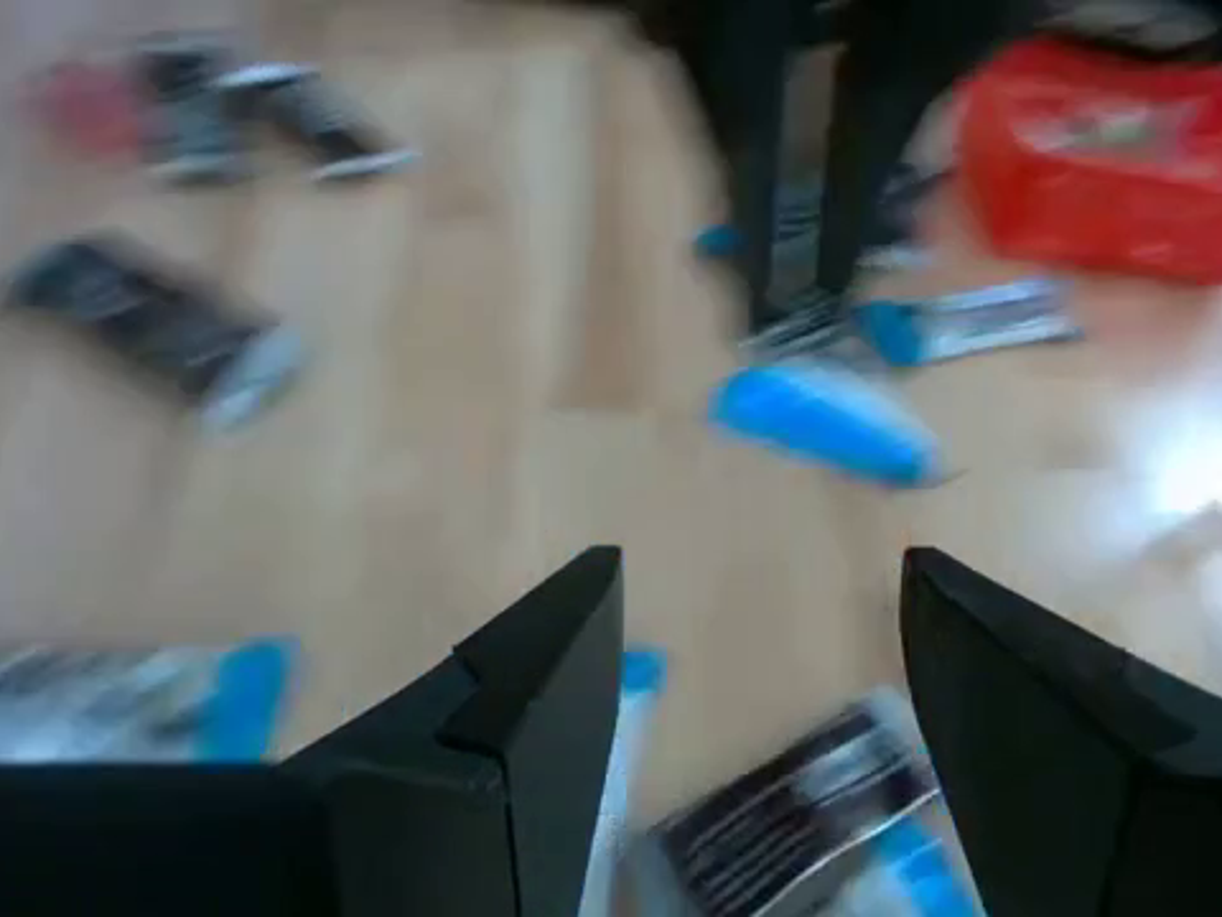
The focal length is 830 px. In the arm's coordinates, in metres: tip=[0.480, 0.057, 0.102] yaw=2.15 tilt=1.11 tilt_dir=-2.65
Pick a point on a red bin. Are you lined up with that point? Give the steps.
Red bin: pixel (1169, 207)
Going straight down, the gripper lands at: (676, 835)
Gap right in the image ≈ 0.196 m
Gap up in the image ≈ 0.247 m
Image right, in the arm's axes = (cos(yaw), sin(yaw)) = (cos(2.15), sin(2.15)) = (-0.547, 0.837)
Image up, in the arm's axes = (-sin(yaw), cos(yaw)) = (-0.837, -0.547)
Move = gap right × image right + gap up × image up = 0.196 × (-0.547, 0.837) + 0.247 × (-0.837, -0.547) = (-0.314, 0.029) m
Goal = tip + move = (0.480, 0.057) + (-0.314, 0.029) = (0.166, 0.086) m
Length of the move = √((-0.314)² + 0.029²) = 0.315 m
Lined up (within 0.02 m)? 0.315 ≥ 0.02, so no
